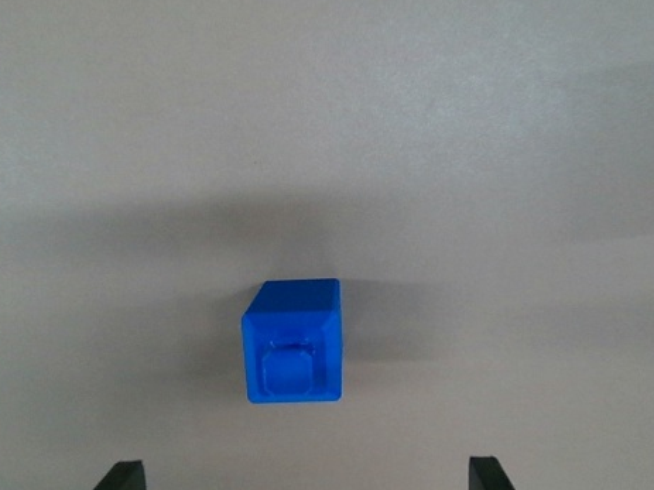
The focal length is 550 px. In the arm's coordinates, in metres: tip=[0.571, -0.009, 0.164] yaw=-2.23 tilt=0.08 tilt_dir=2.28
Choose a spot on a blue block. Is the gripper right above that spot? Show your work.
Blue block: at (291, 322)
Spot straight below the gripper: (329, 338)
Error right in the image ≈ -0.018 m
Error up in the image ≈ 0.007 m
Image right, in the arm's axes = (cos(yaw), sin(yaw)) = (cos(-2.23), sin(-2.23)) = (-0.612, -0.790)
Image up, in the arm's axes = (-sin(yaw), cos(yaw)) = (0.790, -0.612)
Move = error right × image right + error up × image up = -0.018 × (-0.612, -0.790) + 0.007 × (0.790, -0.612) = (0.017, 0.010) m
New position = tip + move = (0.571, -0.009) + (0.017, 0.010) = (0.588, 0.001) m
Distance to move = √(0.017² + 0.010²) = 0.01972 m
Lined up (within 0.02 m)? 0.01972 < 0.02, so yes
